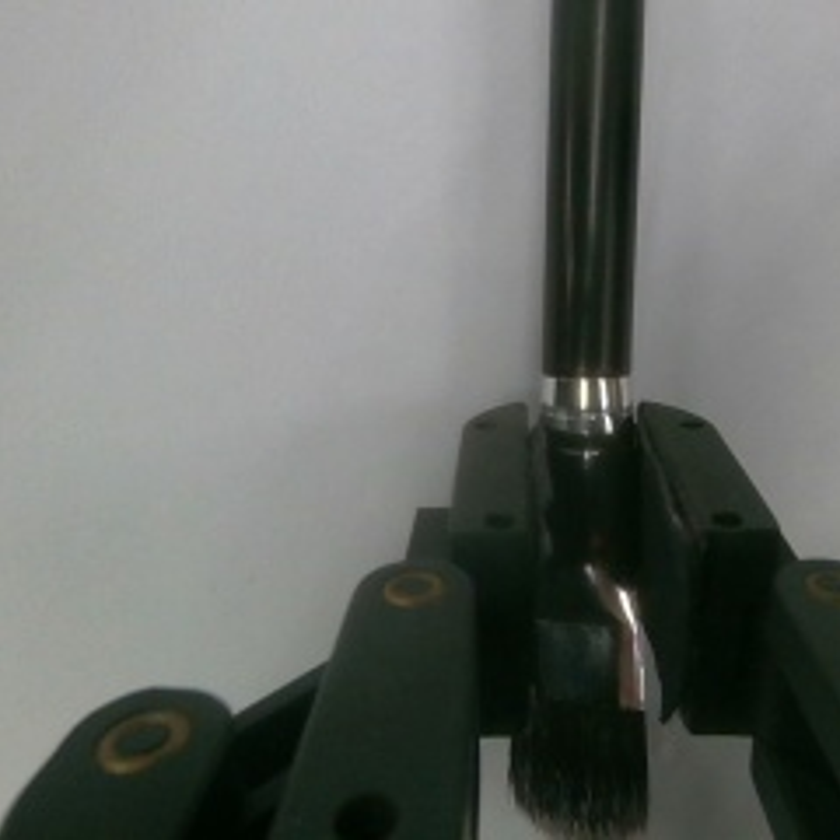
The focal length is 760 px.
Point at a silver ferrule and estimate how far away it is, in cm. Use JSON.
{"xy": [586, 400], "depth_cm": 8.8}
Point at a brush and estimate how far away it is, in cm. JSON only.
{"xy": [579, 785], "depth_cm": 8.7}
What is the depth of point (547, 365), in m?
0.089
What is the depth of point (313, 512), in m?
0.116
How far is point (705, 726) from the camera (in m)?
0.077
